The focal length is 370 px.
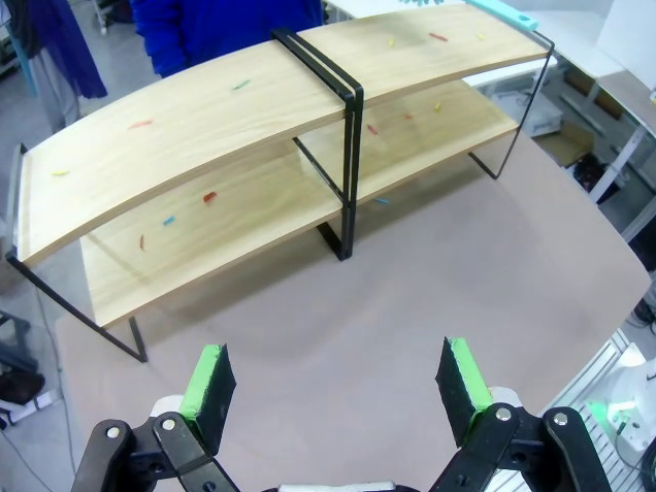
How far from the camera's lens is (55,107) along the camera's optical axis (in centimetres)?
204.1

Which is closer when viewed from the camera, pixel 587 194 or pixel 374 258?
pixel 374 258

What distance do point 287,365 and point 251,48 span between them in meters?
0.483

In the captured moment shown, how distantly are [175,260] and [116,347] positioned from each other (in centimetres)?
25.3

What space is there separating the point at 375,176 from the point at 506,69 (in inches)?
33.64

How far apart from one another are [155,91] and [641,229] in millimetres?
1975

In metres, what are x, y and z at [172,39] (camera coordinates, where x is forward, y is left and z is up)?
(0.754, 0.373, 0.497)

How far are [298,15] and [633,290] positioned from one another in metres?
1.017

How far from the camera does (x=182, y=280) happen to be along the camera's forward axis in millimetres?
486

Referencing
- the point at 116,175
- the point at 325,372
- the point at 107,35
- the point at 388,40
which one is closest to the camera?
the point at 116,175

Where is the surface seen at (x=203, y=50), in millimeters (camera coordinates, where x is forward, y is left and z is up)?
(786, 299, 473)

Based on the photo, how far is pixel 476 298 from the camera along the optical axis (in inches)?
25.22

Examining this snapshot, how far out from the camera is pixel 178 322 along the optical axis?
620 millimetres

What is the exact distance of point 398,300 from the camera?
64.1 cm

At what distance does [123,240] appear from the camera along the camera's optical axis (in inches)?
20.47

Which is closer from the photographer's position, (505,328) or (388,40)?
(388,40)

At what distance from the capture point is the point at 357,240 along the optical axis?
70.1 cm

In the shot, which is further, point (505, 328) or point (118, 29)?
point (118, 29)

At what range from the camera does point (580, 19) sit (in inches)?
62.84

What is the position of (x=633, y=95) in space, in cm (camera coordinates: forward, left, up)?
(120.3, -140.6, 70.0)

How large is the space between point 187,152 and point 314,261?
36.3cm

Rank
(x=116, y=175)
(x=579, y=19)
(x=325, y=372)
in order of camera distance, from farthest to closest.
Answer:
(x=579, y=19) > (x=325, y=372) > (x=116, y=175)

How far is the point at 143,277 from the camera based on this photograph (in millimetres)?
487
